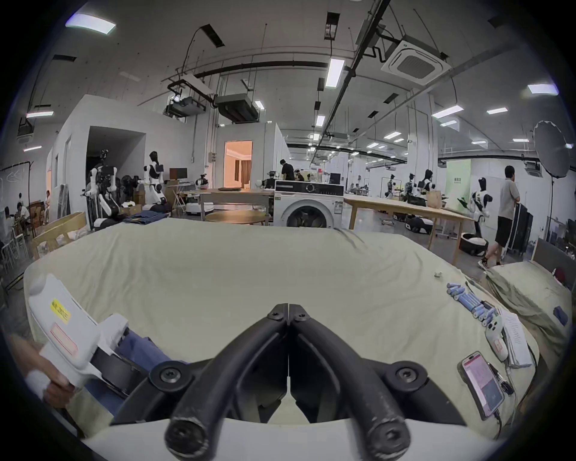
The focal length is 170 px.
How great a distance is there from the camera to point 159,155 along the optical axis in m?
3.862

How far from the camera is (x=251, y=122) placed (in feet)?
18.116

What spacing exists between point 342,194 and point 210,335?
1.351 metres

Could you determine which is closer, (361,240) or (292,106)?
(361,240)

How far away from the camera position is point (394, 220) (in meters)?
4.430

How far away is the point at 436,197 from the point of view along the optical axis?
1.714m

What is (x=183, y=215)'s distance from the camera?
3.628 meters

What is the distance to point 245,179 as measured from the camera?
6595mm

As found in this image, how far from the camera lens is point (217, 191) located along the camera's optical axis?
1.565 metres

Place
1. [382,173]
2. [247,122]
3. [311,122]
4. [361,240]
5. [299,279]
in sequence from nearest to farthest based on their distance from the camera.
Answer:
[299,279] < [361,240] < [247,122] < [382,173] < [311,122]

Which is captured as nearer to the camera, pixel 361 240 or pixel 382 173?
pixel 361 240

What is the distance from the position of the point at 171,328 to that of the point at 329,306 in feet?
1.093

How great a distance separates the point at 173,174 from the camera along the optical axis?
430.8cm

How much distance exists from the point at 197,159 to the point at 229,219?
5.050m

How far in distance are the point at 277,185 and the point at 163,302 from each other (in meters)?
1.217

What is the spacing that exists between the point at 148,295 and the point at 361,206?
1.464 m

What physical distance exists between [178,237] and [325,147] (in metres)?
7.918

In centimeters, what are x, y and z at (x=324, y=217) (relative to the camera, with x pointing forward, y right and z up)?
(143.0, 31.4, 11.0)

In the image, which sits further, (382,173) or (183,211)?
(382,173)

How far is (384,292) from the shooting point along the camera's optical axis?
397 millimetres

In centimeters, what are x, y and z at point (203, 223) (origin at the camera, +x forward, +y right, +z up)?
(99.3, -53.2, 4.3)

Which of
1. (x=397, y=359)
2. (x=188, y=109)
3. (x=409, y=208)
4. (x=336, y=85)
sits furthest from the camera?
(x=188, y=109)

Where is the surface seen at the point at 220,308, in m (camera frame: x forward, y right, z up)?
(0.320, -0.144, -0.166)
